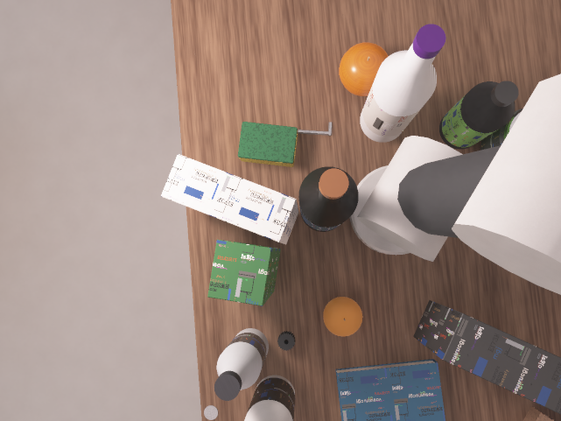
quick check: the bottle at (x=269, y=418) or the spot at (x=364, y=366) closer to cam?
The bottle at (x=269, y=418).
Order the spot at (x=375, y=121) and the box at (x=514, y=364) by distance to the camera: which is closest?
The box at (x=514, y=364).
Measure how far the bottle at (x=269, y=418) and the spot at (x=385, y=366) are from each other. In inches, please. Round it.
9 in.
